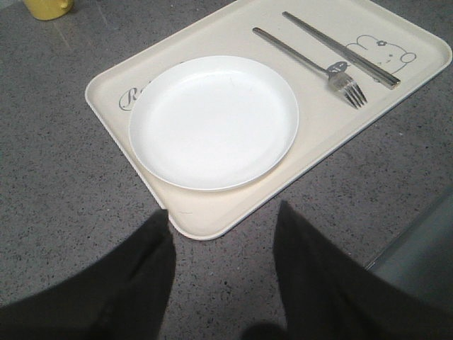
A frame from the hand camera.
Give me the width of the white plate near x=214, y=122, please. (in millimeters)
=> 182mm
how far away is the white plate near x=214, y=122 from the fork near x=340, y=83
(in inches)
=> 5.7in
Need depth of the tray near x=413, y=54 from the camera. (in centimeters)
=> 41.7cm
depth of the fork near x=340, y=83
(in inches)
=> 15.1in
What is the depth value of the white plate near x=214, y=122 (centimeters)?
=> 38.8cm
